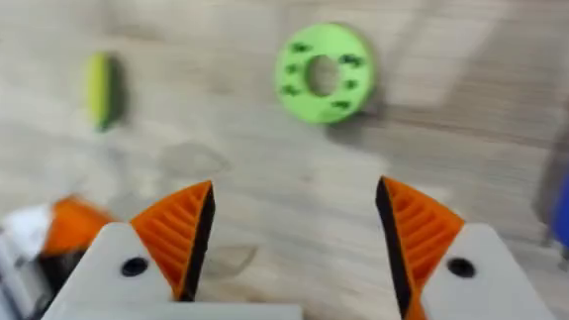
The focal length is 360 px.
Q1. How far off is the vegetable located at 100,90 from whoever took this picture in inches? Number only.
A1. 16.6

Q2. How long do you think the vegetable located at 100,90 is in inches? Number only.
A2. 3.6

